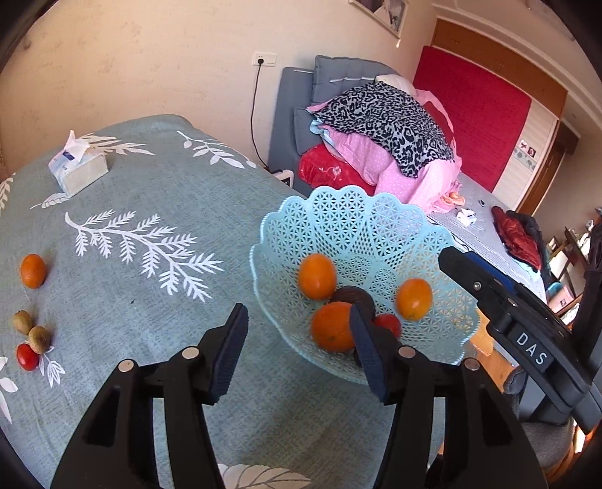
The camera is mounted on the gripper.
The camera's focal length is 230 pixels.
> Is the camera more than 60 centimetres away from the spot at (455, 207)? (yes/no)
Yes
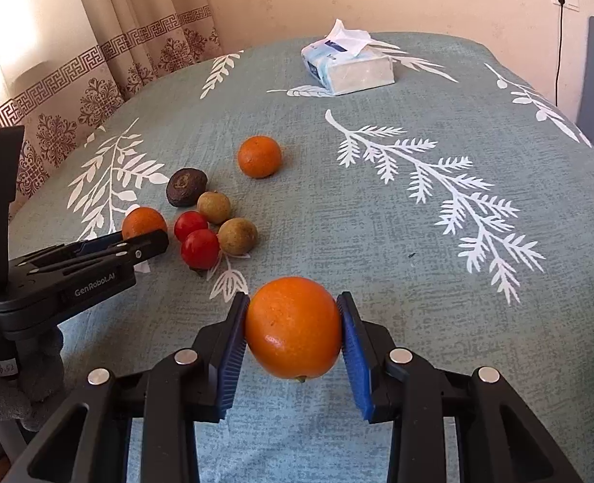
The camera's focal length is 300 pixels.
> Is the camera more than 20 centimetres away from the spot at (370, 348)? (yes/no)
No
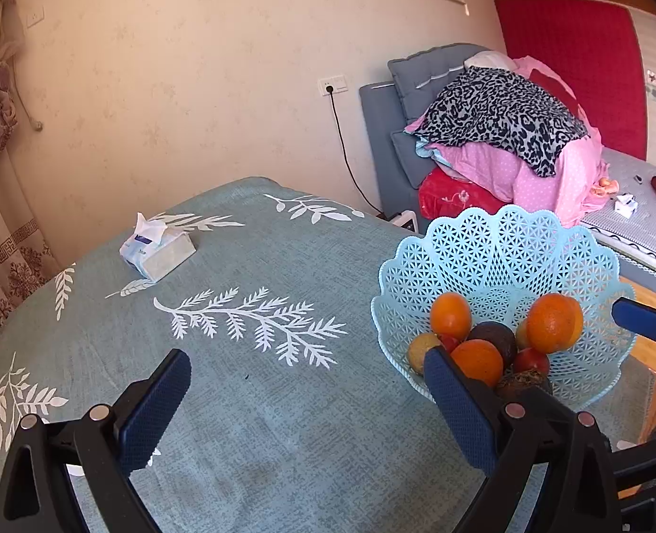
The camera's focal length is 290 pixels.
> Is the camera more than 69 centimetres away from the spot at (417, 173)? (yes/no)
Yes
